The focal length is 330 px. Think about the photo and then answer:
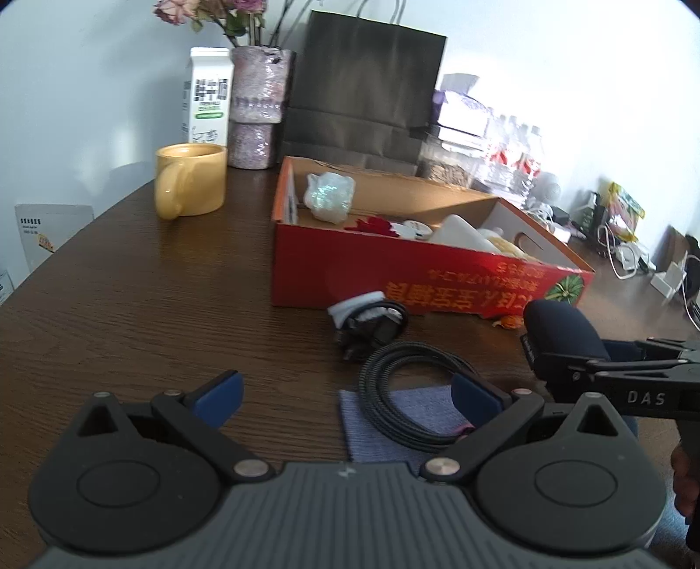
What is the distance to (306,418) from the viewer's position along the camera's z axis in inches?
6.99

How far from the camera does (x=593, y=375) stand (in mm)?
141

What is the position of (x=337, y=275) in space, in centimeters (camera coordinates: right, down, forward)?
(-0.8, -1.3, 24.0)

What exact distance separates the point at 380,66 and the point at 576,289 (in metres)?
0.480

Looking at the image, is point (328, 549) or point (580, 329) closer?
point (328, 549)

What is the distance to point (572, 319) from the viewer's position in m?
0.205

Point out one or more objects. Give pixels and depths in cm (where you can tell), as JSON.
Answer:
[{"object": "grey cloth", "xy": [425, 406], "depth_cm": 19.4}, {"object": "braided cable", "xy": [407, 385]}]

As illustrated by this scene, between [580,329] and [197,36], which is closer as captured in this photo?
[580,329]

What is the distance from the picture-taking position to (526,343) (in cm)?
22.0

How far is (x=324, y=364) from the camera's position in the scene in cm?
21.5

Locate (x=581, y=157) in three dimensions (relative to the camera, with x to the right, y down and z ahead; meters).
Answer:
(0.624, -0.360, 0.655)

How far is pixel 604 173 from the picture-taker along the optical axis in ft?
2.209

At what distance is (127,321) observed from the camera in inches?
8.09

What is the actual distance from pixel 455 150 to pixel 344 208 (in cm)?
29.7

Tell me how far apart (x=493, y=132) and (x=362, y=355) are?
0.646 metres

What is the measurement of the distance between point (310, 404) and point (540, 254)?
0.346m

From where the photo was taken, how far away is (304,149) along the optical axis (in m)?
0.559

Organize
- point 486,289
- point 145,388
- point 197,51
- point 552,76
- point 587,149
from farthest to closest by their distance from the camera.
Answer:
point 587,149
point 552,76
point 197,51
point 486,289
point 145,388
